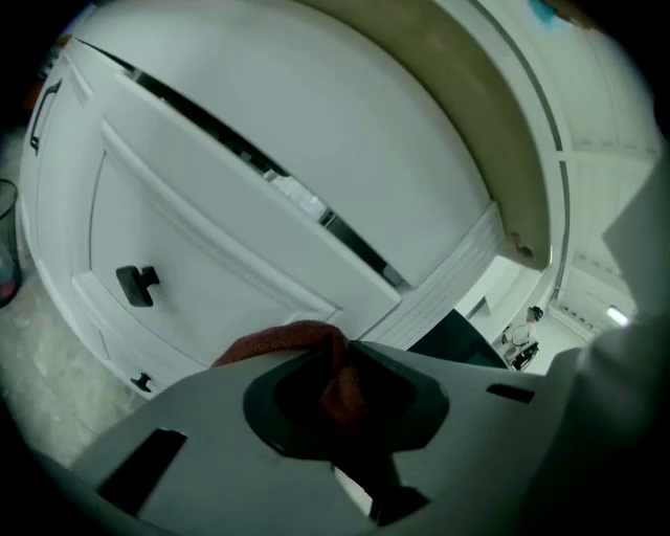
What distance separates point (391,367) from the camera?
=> 66 mm
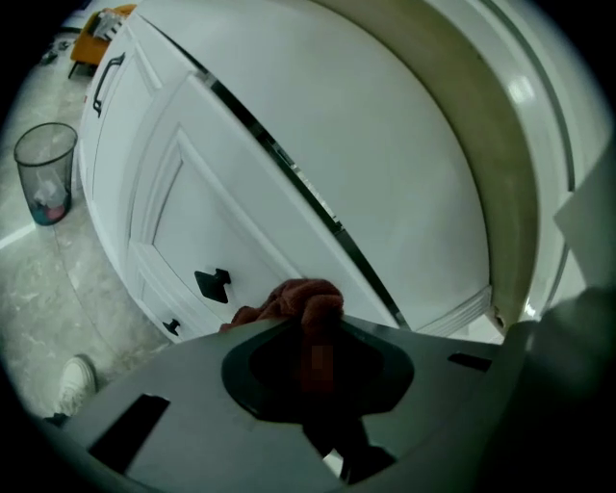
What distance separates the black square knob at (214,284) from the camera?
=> 107 mm
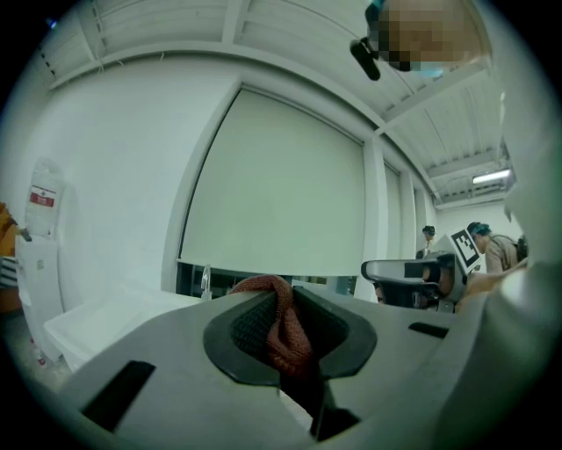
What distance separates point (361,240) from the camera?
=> 1212 mm
